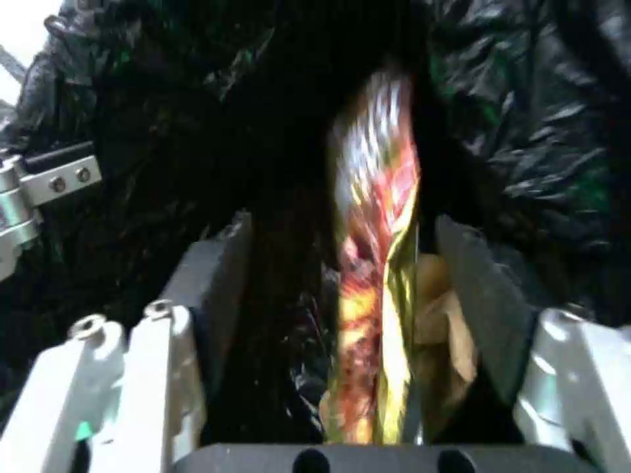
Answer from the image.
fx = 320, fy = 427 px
in the picture how much farther away the spot at (148, 27) is than the spot at (18, 156)
A) 1.1 cm B) 2.3 cm C) 9.5 cm D) 4.6 cm
Answer:
B
Which is further into the scene, the spot at (17, 27) or the spot at (68, 160)?
A) the spot at (17, 27) B) the spot at (68, 160)
Answer:
A
Judge whether the spot at (133, 153) lies more than 40 cm away from the camera.
A) No B) Yes
Answer:
A
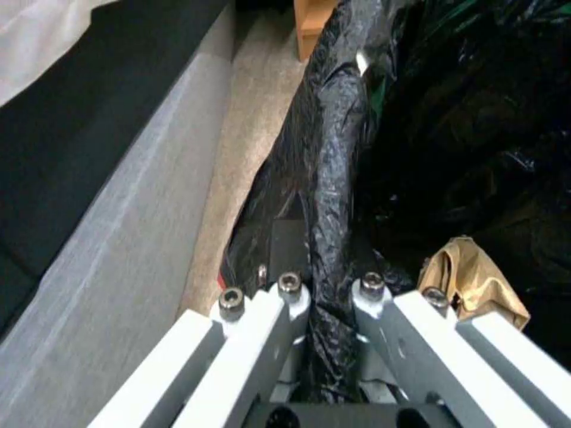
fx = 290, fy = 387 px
in the picture how much farther away the spot at (153, 197) is than the spot at (530, 309)
A) 17.3 cm B) 45.1 cm C) 28.0 cm D) 10.8 cm
Answer:
A
Which is further into the scene, the spot at (83, 378) or the spot at (166, 126)?
A) the spot at (83, 378) B) the spot at (166, 126)
Answer:
B
Judge whether the spot at (145, 186) lies more than 22 cm away from the camera.
A) Yes B) No
Answer:
A
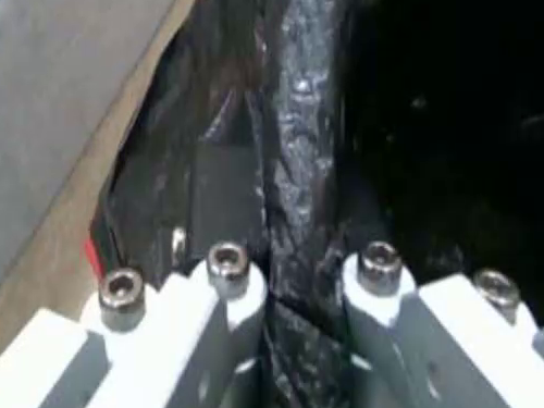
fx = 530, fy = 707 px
in the picture how much farther away the spot at (34, 24) is than the spot at (140, 225)
A) 27.3 cm B) 16.8 cm C) 72.2 cm D) 44.4 cm
Answer:
A
Which is further into the scene, the spot at (258, 7) or the spot at (106, 118)?
A) the spot at (258, 7) B) the spot at (106, 118)
Answer:
B
Judge whether the spot at (107, 75) lies more than 40 cm away from the camera.
A) Yes B) No
Answer:
A
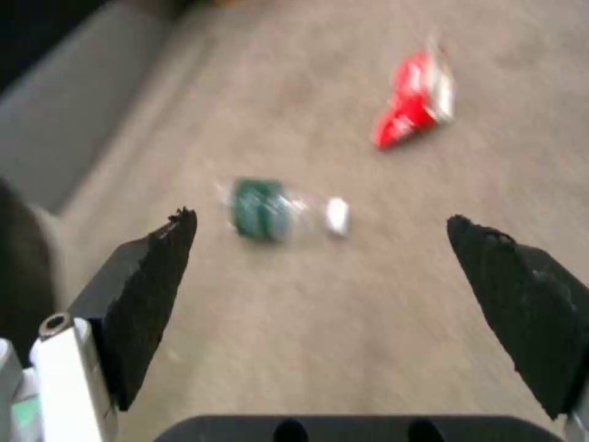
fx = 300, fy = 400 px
in the picture how much farther away the spot at (74, 52) is than the spot at (226, 279)
A) 18.5 cm B) 32.2 cm C) 10.6 cm
Answer:
B
Which is further into the scene, the spot at (417, 239) or the spot at (423, 129)?
A) the spot at (423, 129) B) the spot at (417, 239)
Answer:
A
Judge whether the spot at (324, 292) lies more than 50 cm away from the camera.
A) Yes B) No
Answer:
B
